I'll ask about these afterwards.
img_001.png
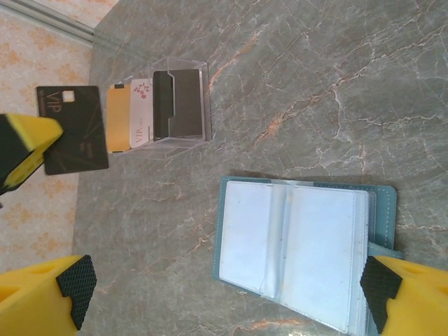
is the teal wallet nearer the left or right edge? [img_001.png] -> right
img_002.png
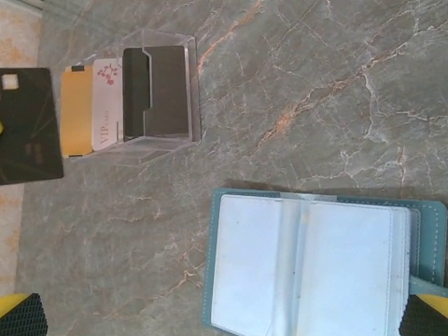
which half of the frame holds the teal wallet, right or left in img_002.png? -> right
